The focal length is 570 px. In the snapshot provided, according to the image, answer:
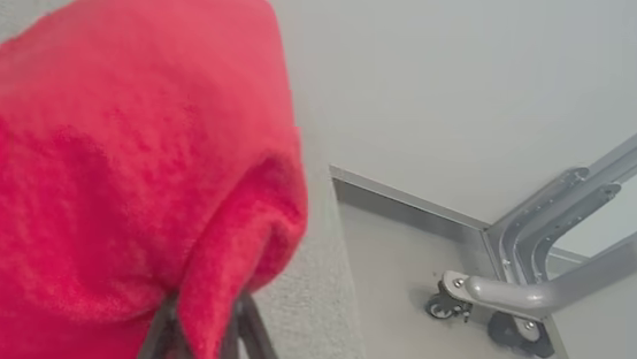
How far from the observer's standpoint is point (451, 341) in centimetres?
85.2

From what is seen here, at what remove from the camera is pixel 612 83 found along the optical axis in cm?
80.3

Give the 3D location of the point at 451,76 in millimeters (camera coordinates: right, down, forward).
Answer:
(155, -122, 762)

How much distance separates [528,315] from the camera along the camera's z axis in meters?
0.874

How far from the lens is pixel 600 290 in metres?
0.818

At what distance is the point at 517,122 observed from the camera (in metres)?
0.835

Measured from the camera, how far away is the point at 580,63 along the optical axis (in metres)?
0.773

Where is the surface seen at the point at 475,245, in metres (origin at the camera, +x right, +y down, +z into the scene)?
(0.254, 0.113, 1.014)

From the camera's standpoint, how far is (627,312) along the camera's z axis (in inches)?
30.70

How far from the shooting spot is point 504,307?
0.868 meters

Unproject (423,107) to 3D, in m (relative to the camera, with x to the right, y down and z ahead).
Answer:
(0.128, -0.090, 0.792)

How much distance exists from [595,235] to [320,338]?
33.88 inches

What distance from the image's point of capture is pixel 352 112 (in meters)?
0.780

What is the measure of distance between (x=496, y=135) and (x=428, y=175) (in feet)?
0.341
